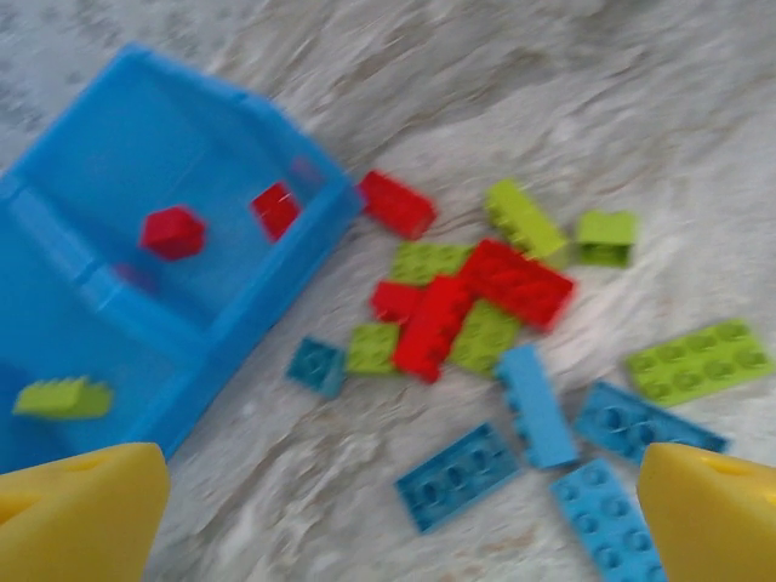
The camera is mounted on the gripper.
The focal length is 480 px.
### The lime brick located at [489, 330] is fixed in place; which horizontal direction should the lime green lego located at [720, 357] be shifted to reach it?
left

### To place the blue brick located at [478, 463] at the lime brick located at [489, 330], would a person move it down or up in the picture?
up

### If the lime green lego located at [720, 357] had to go to where the blue brick located at [478, 463] is, what would the move be in the camera's left/right, up/down and forward/back directions? Measure in cm.
left: 12.6 cm, down: 5.9 cm and forward: 1.0 cm

### Is the blue brick located at [478, 463] too wide for the robot's fingers, which open to 5.8 cm?
no

